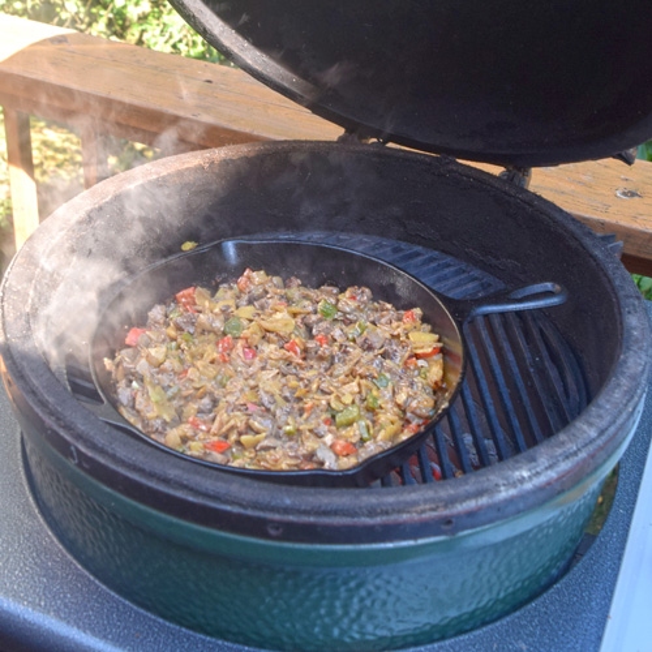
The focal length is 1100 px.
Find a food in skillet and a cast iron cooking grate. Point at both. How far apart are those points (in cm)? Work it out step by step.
Food in skillet: at (278, 373), depth ~ 91.6 cm
Cast iron cooking grate: at (496, 369), depth ~ 92.9 cm
Offset in the image plane ~ 18.3 cm
Depth offset = 92.9 - 91.6 = 1.3 cm
Distance = sqrt(offset in the image plane**2 + depth offset**2) = sqrt(18.3**2 + 1.3**2) = 18.3 cm
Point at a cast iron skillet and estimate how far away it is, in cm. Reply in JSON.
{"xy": [313, 275], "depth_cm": 104.9}
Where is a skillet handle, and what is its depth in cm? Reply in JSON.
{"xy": [511, 300], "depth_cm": 89.5}
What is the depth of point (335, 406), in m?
0.88
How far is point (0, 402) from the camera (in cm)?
93.4
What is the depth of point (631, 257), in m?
1.12
